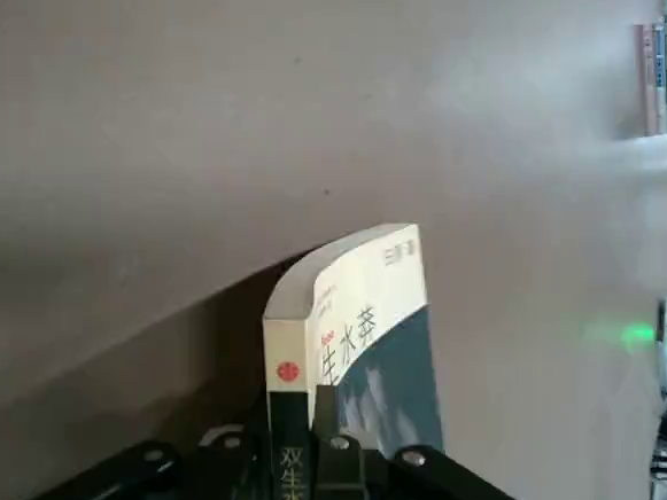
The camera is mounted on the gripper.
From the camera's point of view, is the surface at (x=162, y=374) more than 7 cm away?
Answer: Yes
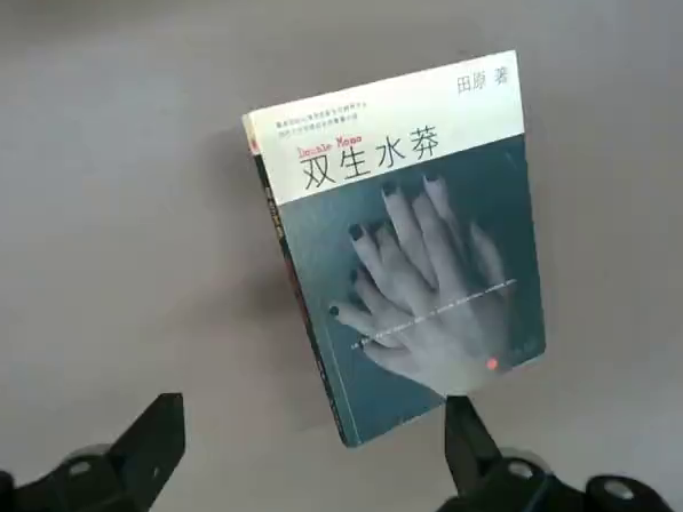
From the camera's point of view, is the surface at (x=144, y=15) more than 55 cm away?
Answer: No
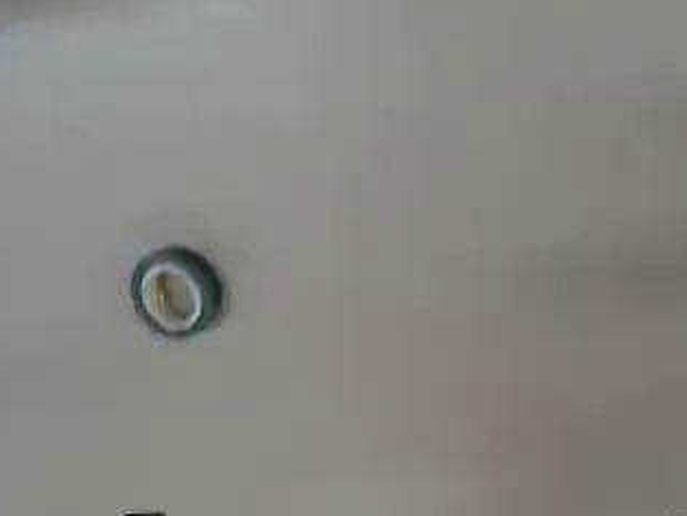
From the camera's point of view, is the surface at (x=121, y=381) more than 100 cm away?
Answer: No
